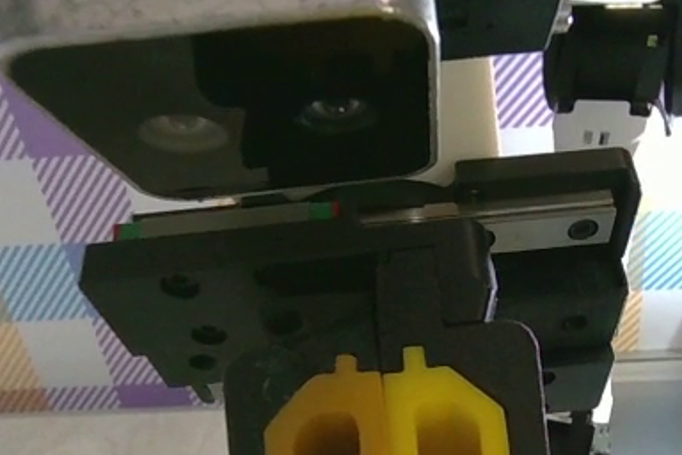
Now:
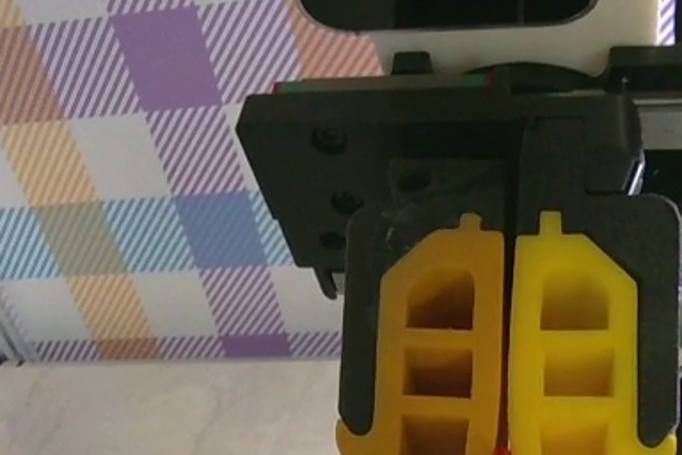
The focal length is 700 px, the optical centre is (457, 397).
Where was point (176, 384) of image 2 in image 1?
[66, 438]
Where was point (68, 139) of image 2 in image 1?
out of view
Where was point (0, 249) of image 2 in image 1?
out of view
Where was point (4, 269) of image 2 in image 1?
out of view
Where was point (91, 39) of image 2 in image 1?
out of view
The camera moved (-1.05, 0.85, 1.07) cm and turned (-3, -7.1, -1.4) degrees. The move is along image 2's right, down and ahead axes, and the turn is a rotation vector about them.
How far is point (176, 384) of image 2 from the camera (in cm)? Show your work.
In image 1: (66, 438)
Lens distortion: small
Corrected for the turn = (66, 438) rotated by (3, 7.1, 1.4) degrees = (173, 392)
Shift in y = 392 - 384 = 8 px, too small to triangulate
Depth ≈ 74.5 cm
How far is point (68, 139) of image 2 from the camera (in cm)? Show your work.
In image 1: out of view, so can't triangulate
Depth ≈ 73.6 cm
